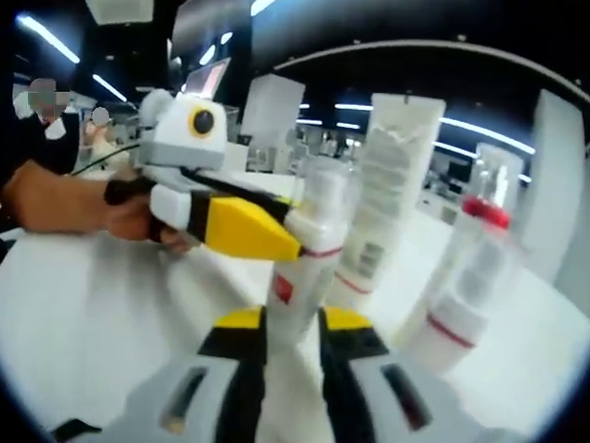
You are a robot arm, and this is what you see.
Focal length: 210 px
farther target (the surface at (418, 221), the tall white tube at pixel (393, 191)) = The surface at (418, 221).
estimated depth of the surface at (456, 326) = 5.1 cm.
d(the tall white tube at pixel (393, 191), the surface at (456, 326)) = 9.9 cm.
range to the surface at (375, 57) = 238.4 cm.
the surface at (267, 61) depth from viewpoint = 346.6 cm.
real distance the surface at (163, 311) to the surface at (267, 61) = 484.1 cm.
depth reading for the surface at (237, 103) = 454.8 cm.
